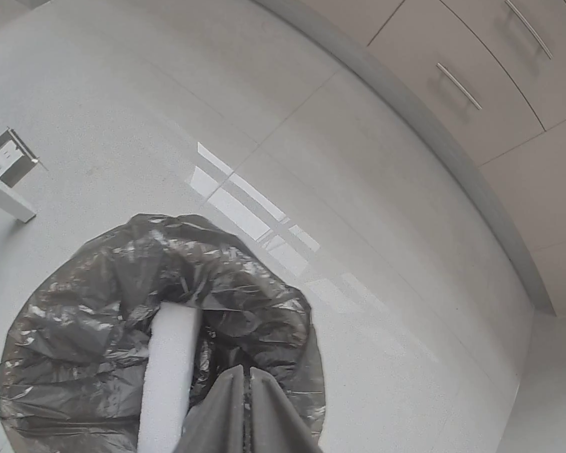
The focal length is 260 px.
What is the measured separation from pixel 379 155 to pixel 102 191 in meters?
0.631

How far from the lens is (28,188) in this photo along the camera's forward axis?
30.9cm

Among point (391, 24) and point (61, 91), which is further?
point (391, 24)

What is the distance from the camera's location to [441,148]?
73.8 centimetres

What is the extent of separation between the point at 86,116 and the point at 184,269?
0.449 meters

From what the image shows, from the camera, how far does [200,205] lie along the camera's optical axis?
1.398ft

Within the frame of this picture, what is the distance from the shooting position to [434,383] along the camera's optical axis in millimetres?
536

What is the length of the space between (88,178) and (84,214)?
66 mm

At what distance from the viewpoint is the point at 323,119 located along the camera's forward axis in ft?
1.996

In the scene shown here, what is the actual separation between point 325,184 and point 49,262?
532mm

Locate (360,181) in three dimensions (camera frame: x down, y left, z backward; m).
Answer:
(-0.104, -0.181, -0.595)

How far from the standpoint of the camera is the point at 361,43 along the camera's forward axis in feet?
1.970

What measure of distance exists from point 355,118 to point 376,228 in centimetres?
30.0

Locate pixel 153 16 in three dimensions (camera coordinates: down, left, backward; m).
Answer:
(-0.555, 0.315, -0.512)

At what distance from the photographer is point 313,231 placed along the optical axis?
0.503 metres

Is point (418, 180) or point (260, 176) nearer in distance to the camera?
point (260, 176)

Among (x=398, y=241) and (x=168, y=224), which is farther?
(x=398, y=241)

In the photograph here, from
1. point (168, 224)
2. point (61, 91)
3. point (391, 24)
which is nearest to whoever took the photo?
point (168, 224)

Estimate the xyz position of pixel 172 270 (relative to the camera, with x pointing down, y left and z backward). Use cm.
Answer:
(2.8, 7.0, -15.5)

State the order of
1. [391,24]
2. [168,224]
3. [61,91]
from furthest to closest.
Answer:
[391,24] → [61,91] → [168,224]

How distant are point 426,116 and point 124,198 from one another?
79.4 cm

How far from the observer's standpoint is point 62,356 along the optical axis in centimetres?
12.4

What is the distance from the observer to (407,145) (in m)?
0.723
